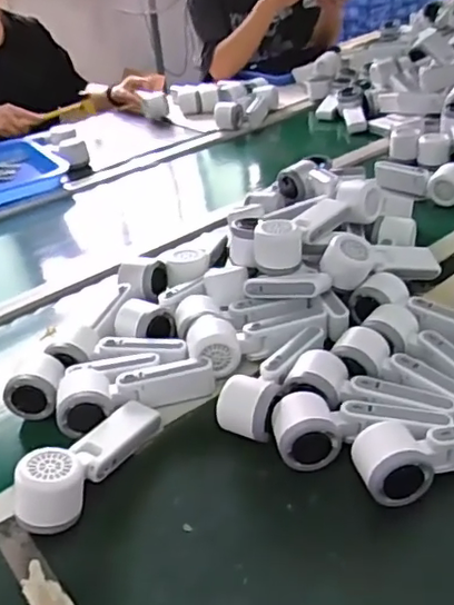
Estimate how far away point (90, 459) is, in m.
0.590
